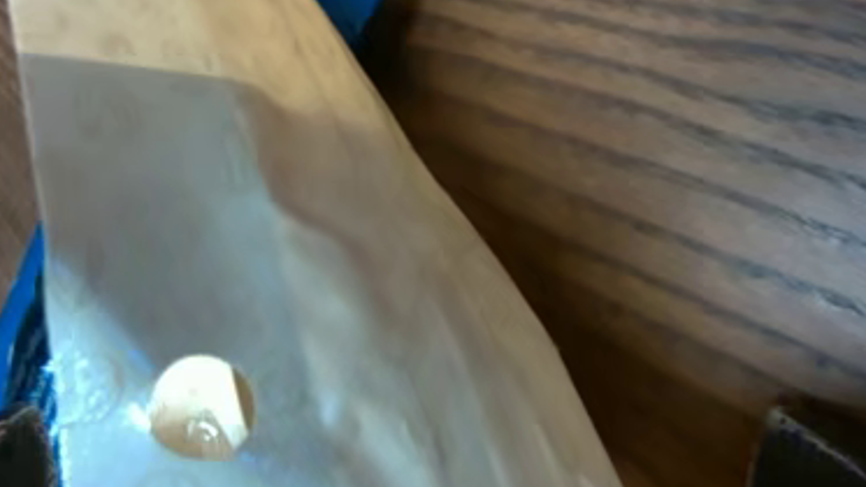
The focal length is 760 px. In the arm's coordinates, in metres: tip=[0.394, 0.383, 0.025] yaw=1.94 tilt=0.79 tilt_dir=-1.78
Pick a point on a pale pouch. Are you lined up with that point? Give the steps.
Pale pouch: at (263, 244)
Going straight down, the gripper lands at: (397, 447)
Offset right in the image ≈ 0.001 m
Offset up in the image ≈ 0.027 m
Image right, in the arm's axes = (cos(yaw), sin(yaw)) = (cos(1.94), sin(1.94)) = (-0.361, 0.933)
Image up, in the arm's axes = (-sin(yaw), cos(yaw)) = (-0.933, -0.361)
Move = offset right × image right + offset up × image up = 0.001 × (-0.361, 0.933) + 0.027 × (-0.933, -0.361) = (-0.026, -0.009) m
New position = tip + move = (0.394, 0.383) + (-0.026, -0.009) = (0.368, 0.374) m
Distance to move = √((-0.026)² + (-0.009)²) = 0.028 m
Lined up (within 0.02 m)? 0.028 ≥ 0.02, so no
